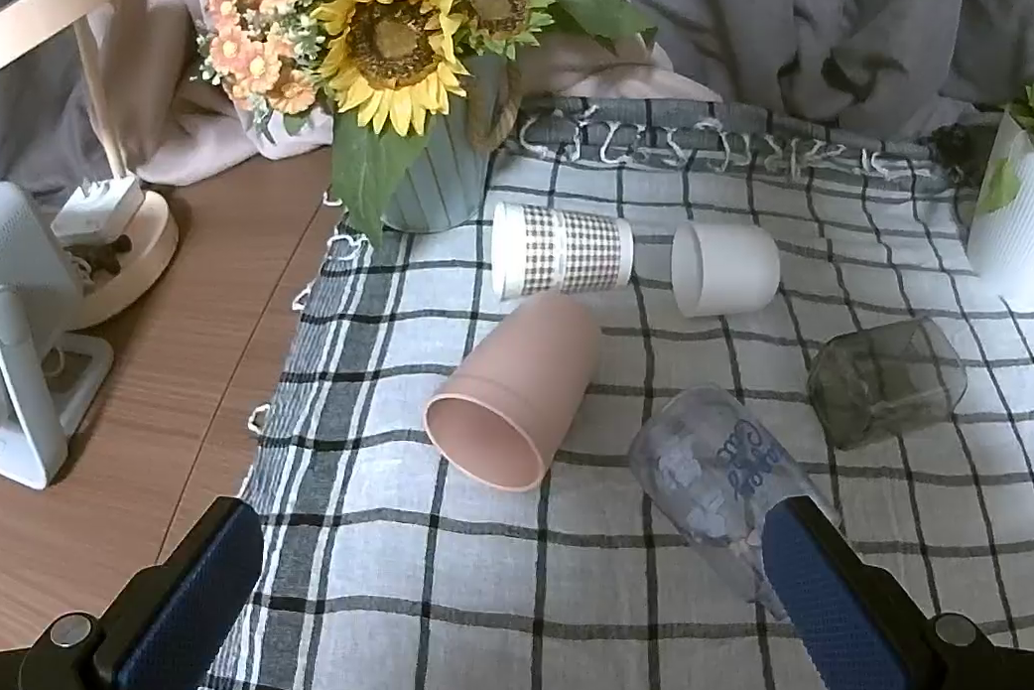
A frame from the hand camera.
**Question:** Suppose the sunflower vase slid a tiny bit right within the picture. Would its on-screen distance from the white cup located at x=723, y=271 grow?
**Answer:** no

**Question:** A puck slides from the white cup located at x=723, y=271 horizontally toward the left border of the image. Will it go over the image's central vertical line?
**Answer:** yes

